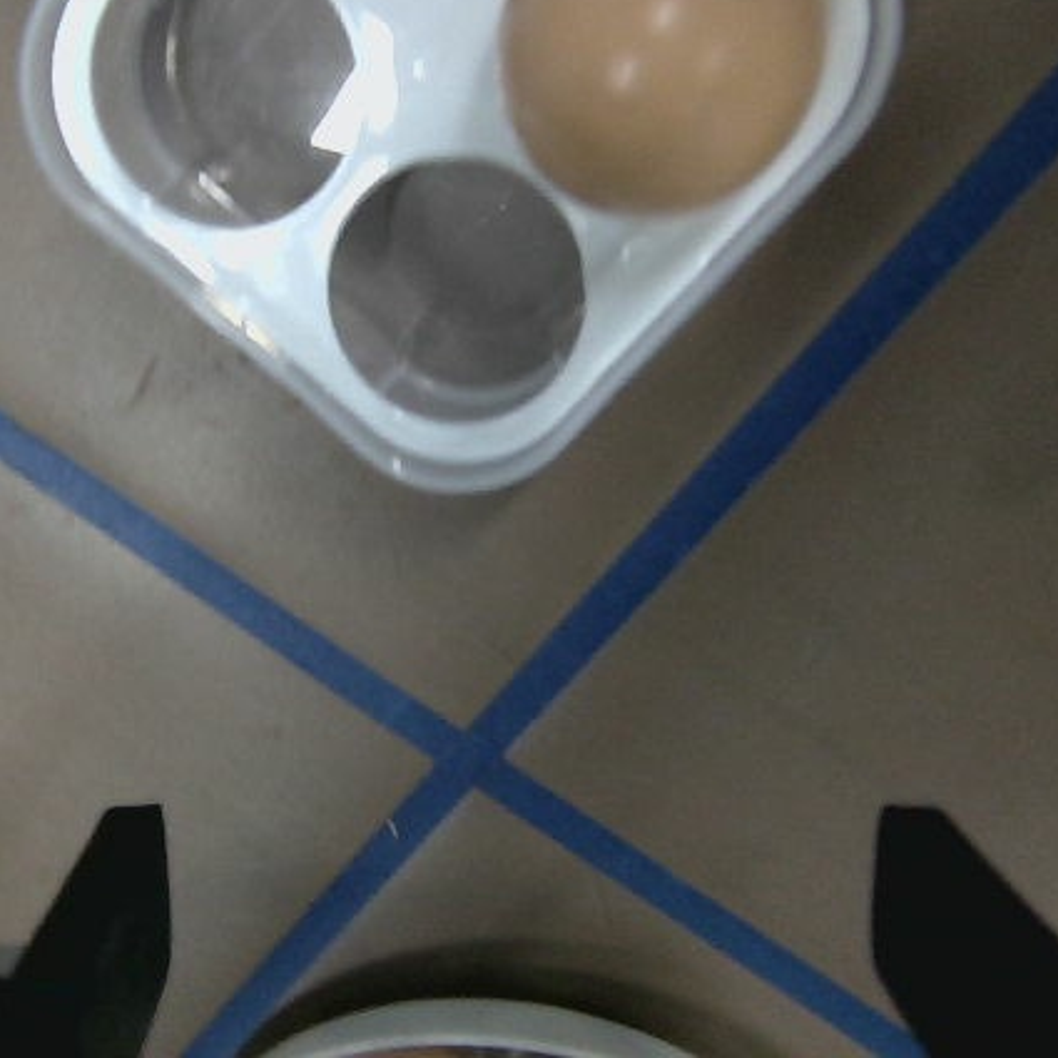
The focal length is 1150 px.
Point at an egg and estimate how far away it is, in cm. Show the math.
Pixel: (660, 38)
Edge pixels: (501, 42), (827, 42)
Apparent size = 827 - 501 = 326 px
Real size: about 4.1 cm
Distance = focal length * real size / apparent size = 1150 * 4.1 / 326 = 14.5 cm
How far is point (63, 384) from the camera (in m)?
0.234
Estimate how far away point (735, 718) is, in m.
0.239
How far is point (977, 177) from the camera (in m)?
0.194
